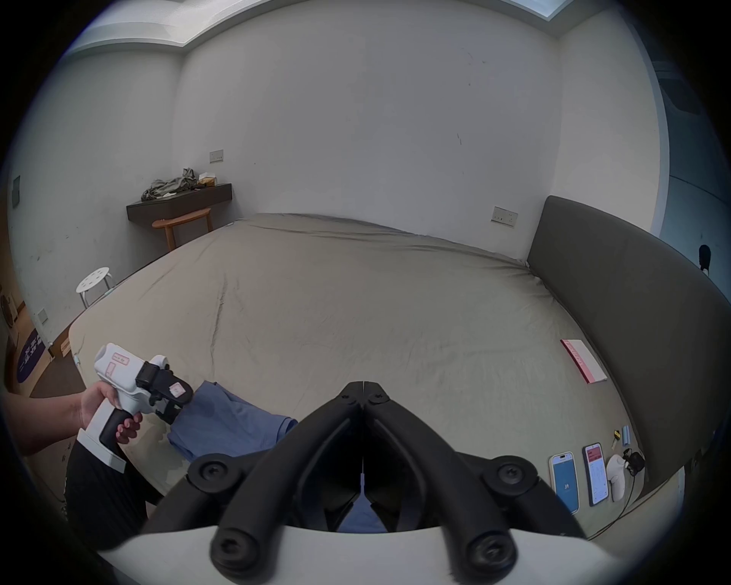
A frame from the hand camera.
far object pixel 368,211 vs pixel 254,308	pixel 368,211
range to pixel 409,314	62.0 cm
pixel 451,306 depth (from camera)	67.7 cm
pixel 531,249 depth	113.7 cm
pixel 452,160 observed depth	105.8 cm
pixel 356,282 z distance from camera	73.9 cm
